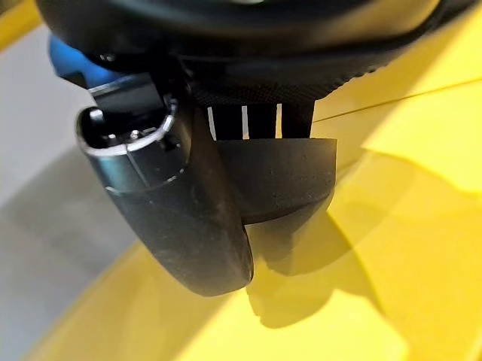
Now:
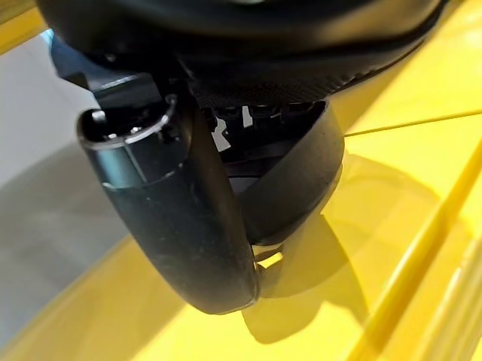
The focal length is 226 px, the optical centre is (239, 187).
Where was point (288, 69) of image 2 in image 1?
on the gripper
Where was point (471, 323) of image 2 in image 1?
out of view
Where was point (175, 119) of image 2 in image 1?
on the gripper
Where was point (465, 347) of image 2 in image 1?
out of view
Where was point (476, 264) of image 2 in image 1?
out of view
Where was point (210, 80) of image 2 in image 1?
on the gripper
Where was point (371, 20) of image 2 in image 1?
on the gripper
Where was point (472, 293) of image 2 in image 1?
out of view
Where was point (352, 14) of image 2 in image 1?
on the gripper
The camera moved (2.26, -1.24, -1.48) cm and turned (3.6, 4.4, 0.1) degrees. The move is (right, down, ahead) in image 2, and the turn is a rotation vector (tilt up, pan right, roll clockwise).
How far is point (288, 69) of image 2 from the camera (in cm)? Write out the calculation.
Match in image 1: it moves with the camera, so can't triangulate
Estimated depth ~ 5.6 cm
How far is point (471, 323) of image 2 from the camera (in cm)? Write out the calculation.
Match in image 1: out of view, so can't triangulate
Estimated depth ~ 8.7 cm
